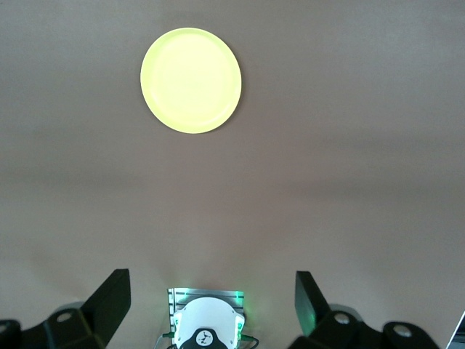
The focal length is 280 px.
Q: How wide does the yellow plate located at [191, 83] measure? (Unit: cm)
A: 18.3
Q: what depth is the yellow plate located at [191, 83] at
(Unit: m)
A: 0.527
